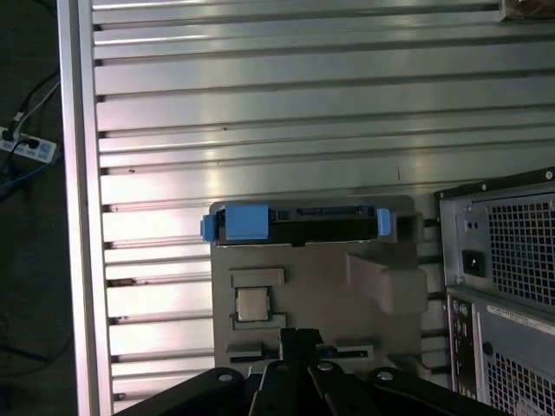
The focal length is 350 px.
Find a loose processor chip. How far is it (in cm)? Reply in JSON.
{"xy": [252, 303], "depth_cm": 34.9}
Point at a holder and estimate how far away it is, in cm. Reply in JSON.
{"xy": [347, 303], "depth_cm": 36.1}
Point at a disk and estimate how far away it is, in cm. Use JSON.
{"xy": [303, 227], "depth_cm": 21.5}
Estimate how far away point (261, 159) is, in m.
0.37
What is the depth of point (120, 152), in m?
0.37
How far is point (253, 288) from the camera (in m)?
0.35
